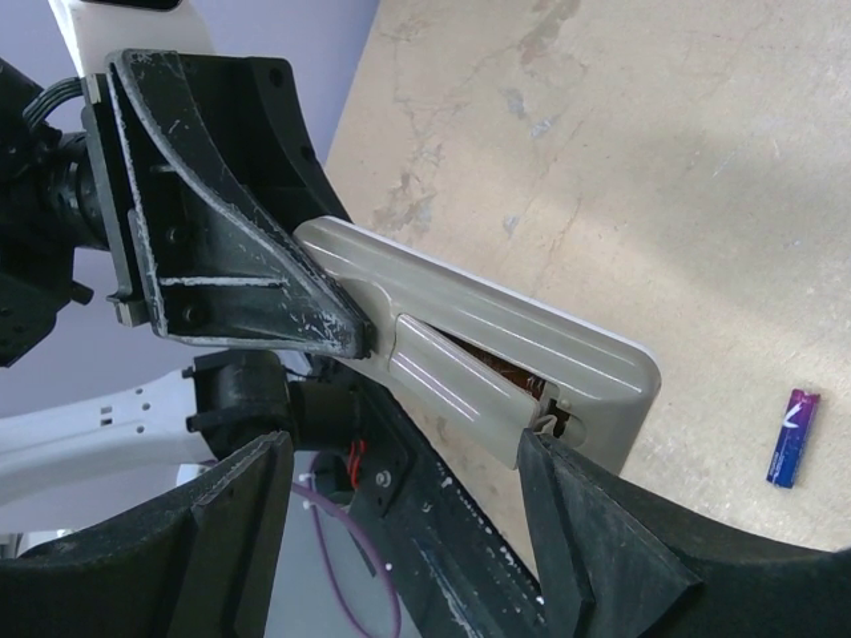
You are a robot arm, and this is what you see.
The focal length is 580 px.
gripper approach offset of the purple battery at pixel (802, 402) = 0.062 meters
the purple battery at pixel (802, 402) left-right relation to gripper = right
